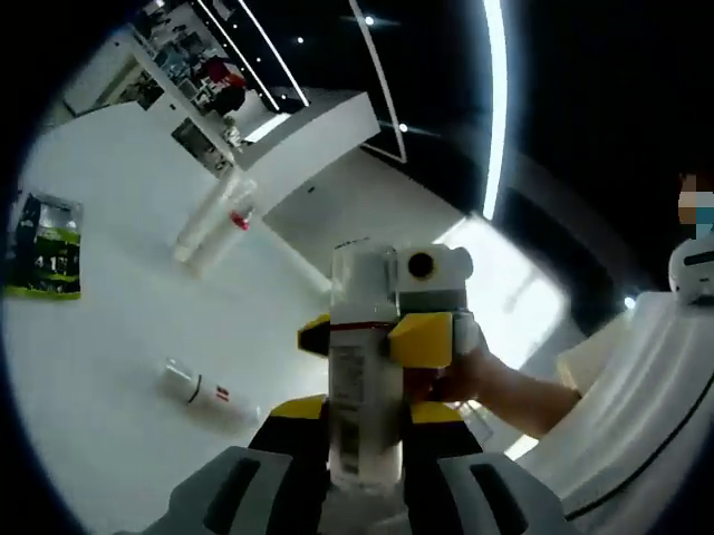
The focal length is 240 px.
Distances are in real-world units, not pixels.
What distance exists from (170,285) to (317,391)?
0.34 m

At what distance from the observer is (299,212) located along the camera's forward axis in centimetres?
329.4

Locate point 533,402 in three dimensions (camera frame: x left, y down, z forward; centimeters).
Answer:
(-20.1, 13.6, 21.0)

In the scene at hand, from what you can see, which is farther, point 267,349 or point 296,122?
point 296,122

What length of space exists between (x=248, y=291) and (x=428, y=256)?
0.43m

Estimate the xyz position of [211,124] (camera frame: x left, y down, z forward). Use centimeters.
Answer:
(211.0, -224.3, 204.3)

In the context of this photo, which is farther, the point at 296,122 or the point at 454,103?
the point at 296,122

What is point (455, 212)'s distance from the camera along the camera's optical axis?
2.85 m

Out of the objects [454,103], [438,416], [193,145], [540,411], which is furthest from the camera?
[193,145]

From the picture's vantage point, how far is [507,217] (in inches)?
98.96

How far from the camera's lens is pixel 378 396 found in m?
0.08

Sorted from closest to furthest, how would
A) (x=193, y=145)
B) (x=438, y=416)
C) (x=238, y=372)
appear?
1. (x=438, y=416)
2. (x=238, y=372)
3. (x=193, y=145)

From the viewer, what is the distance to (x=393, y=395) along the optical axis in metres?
0.09

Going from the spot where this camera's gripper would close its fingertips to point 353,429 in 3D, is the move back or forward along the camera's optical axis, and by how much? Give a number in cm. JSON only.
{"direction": "back", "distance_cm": 4.5}

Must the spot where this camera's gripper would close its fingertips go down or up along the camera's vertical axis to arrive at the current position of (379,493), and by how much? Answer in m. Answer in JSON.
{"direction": "down", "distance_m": 0.037}

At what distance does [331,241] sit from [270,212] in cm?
130.0

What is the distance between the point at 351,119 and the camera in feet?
7.89

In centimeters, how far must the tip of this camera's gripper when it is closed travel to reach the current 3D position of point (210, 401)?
17.7

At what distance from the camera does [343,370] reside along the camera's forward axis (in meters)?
0.09

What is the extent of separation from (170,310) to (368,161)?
12.574ft

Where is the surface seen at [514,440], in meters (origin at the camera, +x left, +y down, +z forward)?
(-1.520, 1.557, 1.728)

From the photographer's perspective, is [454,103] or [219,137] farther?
[219,137]

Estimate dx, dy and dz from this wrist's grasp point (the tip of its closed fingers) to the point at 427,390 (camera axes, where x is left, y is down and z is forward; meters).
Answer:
(-0.057, 0.041, 0.073)

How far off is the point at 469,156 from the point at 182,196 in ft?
9.41

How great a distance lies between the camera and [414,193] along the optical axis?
3062 mm

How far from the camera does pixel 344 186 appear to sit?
3.30m

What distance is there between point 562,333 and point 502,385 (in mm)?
2941
